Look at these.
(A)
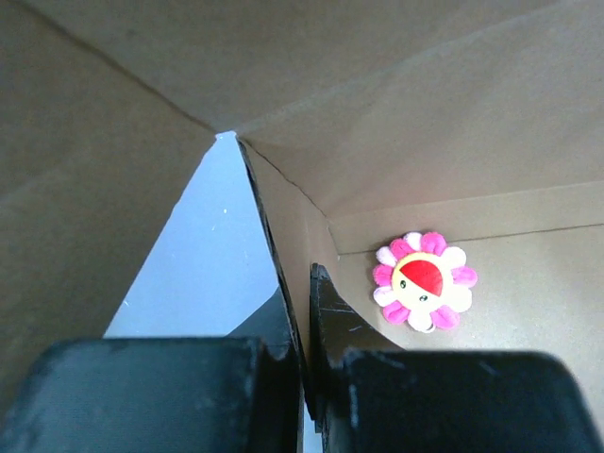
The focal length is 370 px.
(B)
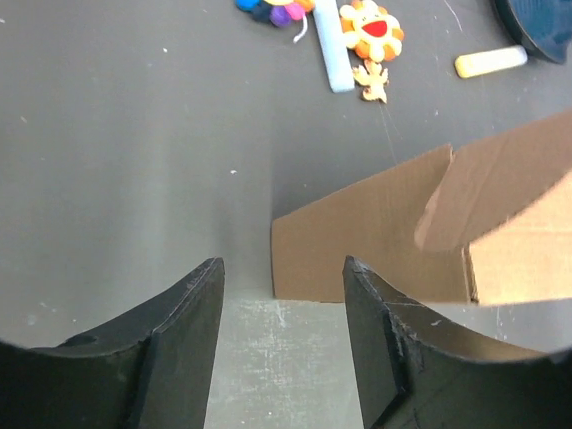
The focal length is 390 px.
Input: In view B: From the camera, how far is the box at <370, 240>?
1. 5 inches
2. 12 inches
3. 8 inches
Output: 3
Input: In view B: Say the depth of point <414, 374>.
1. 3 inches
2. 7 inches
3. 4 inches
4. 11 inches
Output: 1
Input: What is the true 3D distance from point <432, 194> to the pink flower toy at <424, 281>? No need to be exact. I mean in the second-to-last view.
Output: 2 inches.
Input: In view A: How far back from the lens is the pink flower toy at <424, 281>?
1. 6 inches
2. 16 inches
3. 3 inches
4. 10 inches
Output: 4
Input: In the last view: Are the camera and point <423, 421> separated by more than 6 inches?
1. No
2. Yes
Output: 1
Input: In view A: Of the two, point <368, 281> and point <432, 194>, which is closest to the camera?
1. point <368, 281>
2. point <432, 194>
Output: 2
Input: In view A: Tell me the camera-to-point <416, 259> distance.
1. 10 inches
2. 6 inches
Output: 1
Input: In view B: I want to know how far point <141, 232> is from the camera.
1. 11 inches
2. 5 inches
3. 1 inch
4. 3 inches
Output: 1
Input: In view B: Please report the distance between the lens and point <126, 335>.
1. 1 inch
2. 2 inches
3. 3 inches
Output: 3
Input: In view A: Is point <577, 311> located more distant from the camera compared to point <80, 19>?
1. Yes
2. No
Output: 1
